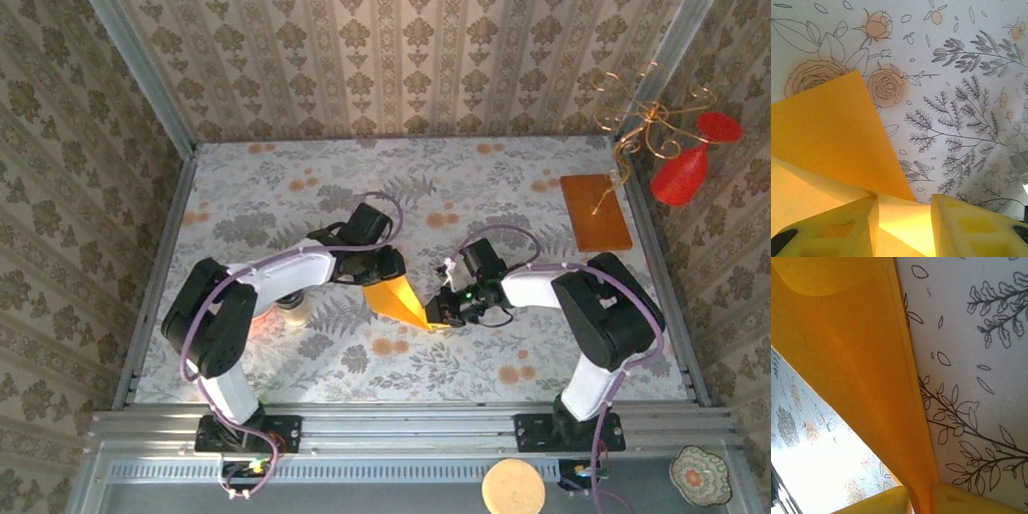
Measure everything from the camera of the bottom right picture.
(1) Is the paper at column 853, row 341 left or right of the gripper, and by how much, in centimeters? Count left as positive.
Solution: 2.2
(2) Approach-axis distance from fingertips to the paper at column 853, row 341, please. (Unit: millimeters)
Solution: 17
